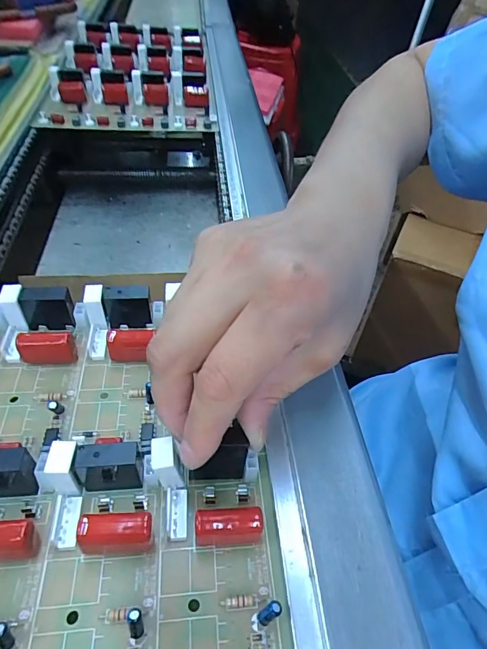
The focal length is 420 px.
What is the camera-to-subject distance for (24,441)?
0.656 feet

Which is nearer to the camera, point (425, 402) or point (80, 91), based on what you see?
point (425, 402)

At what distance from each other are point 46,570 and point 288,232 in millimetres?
163

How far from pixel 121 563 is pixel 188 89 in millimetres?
482

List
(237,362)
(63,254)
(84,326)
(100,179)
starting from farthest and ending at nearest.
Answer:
(100,179) → (63,254) → (84,326) → (237,362)

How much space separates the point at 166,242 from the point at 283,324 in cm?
37.3

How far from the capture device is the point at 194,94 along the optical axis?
1.597 ft

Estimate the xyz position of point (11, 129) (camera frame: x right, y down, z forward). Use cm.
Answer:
(-21.9, -18.4, 39.6)

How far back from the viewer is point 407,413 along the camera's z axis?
0.349m

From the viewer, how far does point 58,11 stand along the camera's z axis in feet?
2.065

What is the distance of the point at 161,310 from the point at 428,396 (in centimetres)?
23.5

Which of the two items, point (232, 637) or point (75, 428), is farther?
point (75, 428)

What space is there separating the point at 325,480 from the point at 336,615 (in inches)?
1.94

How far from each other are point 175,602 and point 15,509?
0.080 meters

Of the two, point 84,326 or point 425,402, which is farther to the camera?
point 425,402

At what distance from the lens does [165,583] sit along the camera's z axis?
16.6 centimetres

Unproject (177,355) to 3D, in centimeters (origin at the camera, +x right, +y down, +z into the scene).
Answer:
(-2.4, 1.1, 15.2)

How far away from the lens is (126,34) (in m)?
0.605

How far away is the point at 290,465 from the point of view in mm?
195

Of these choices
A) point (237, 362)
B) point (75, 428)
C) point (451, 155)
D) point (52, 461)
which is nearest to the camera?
point (237, 362)

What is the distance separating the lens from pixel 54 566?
167 millimetres

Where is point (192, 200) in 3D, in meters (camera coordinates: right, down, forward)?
(-0.067, -0.163, 0.550)

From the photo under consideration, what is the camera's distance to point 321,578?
16.0 centimetres
